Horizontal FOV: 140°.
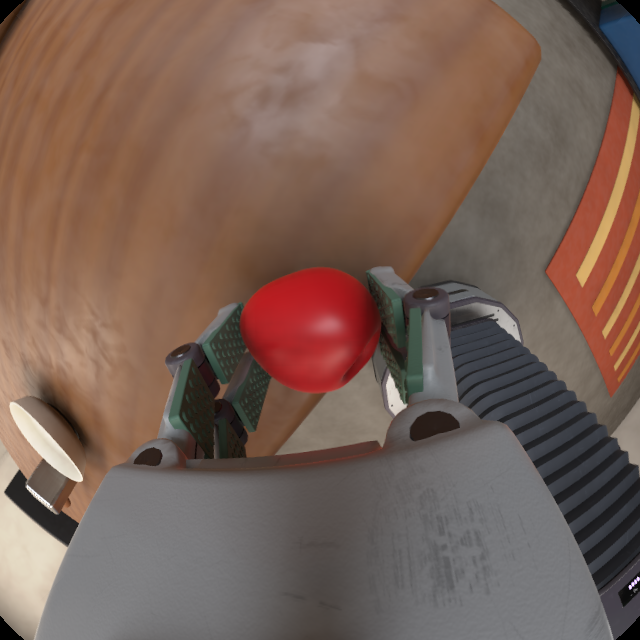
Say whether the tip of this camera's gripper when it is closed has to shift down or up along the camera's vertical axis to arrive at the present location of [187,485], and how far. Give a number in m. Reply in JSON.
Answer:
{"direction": "down", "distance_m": 0.016}

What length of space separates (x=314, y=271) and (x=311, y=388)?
0.166 feet

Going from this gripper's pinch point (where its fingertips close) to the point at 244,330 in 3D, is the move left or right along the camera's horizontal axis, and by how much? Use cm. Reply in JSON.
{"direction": "left", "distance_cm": 3.0}

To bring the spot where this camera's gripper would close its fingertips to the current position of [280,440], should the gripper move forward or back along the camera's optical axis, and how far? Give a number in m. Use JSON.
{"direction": "forward", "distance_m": 0.085}

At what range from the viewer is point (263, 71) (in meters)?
0.099

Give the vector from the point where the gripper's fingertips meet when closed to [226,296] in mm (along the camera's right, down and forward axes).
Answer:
(-55, -25, 28)

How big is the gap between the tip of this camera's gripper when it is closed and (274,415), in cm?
10.1

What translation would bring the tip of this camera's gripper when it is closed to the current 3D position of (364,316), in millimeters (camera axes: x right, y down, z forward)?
(20, -12, -28)

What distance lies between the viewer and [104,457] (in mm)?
251

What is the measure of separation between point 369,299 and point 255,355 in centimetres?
5.5

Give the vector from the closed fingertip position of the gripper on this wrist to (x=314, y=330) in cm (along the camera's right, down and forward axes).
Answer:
(0.1, -0.7, -3.3)

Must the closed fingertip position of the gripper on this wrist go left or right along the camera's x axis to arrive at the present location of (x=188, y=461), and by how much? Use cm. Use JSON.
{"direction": "left", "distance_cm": 2.5}

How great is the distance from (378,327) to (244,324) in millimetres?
59

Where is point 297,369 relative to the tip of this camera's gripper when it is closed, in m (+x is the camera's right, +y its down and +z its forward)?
(-0.006, 0.009, -0.027)

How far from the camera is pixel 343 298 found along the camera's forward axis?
100 millimetres

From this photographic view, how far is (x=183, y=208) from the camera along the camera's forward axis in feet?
0.435

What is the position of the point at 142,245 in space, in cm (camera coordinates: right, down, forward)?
(-11.6, -4.9, 14.0)

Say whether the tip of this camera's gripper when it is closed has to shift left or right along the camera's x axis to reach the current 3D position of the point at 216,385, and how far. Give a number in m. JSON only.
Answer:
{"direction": "left", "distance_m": 0.039}

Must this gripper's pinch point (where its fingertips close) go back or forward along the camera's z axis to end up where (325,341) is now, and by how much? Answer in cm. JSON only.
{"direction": "back", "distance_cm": 3.3}

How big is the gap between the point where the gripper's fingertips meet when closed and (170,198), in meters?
0.122
